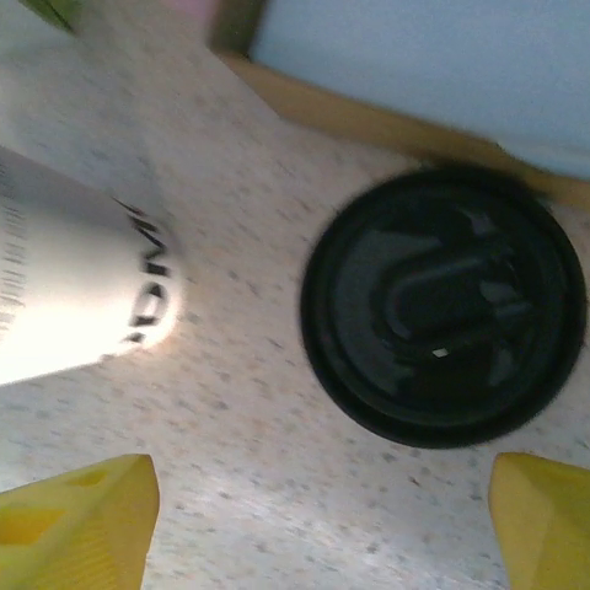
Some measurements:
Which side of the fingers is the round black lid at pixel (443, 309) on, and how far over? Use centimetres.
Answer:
Approximately 3.5 centimetres to the right.
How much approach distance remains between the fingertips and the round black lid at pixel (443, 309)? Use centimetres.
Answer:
About 5.5 centimetres along the axis.
